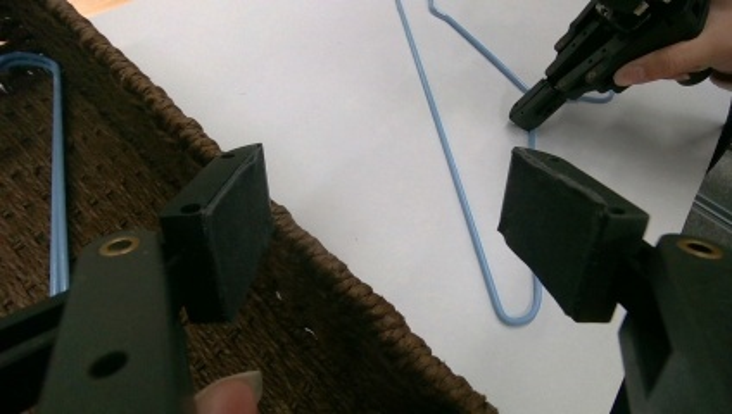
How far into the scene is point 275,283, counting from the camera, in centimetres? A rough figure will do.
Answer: Looks like 19 centimetres.
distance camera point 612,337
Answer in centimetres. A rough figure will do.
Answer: The depth is 24 centimetres.
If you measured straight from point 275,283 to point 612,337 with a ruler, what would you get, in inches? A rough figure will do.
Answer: approx 9 inches
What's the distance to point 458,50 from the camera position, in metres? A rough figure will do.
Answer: It's 0.37 metres away.
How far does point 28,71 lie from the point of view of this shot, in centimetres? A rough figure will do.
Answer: I'd estimate 28 centimetres.
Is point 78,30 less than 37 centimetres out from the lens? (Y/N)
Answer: Y
